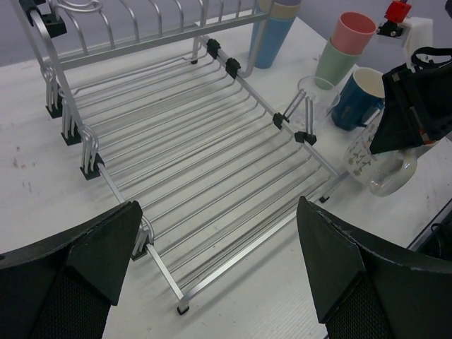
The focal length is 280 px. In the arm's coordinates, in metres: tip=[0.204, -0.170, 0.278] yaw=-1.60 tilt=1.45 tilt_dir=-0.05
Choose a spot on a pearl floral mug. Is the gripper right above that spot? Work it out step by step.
Pearl floral mug: at (383, 172)
Spot straight below the gripper: (194, 287)
Error right in the picture ≈ 0.268 m
Error up in the picture ≈ 0.162 m
Picture right, in the arm's axes = (cos(yaw), sin(yaw)) = (cos(-1.60), sin(-1.60)) = (-0.029, -1.000)
Picture up, in the arm's axes = (-sin(yaw), cos(yaw)) = (1.000, -0.029)
Move = error right × picture right + error up × picture up = 0.268 × (-0.029, -1.000) + 0.162 × (1.000, -0.029) = (0.154, -0.273) m
Goal = tip + move = (0.204, -0.170) + (0.154, -0.273) = (0.358, -0.443) m
Length of the move = √(0.154² + (-0.273)²) = 0.313 m
Lined up (within 0.02 m)? 0.313 ≥ 0.02, so no
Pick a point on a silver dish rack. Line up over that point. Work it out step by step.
Silver dish rack: at (181, 138)
Spot straight below the gripper: (194, 287)
Error right in the picture ≈ -0.036 m
Error up in the picture ≈ 0.280 m
Picture right, in the arm's axes = (cos(yaw), sin(yaw)) = (cos(-1.60), sin(-1.60)) = (-0.029, -1.000)
Picture up, in the arm's axes = (-sin(yaw), cos(yaw)) = (1.000, -0.029)
Move = error right × picture right + error up × picture up = -0.036 × (-0.029, -1.000) + 0.280 × (1.000, -0.029) = (0.281, 0.028) m
Goal = tip + move = (0.204, -0.170) + (0.281, 0.028) = (0.485, -0.142) m
Length of the move = √(0.281² + 0.028²) = 0.282 m
Lined up before the move (within 0.02 m)? 0.282 ≥ 0.02, so no
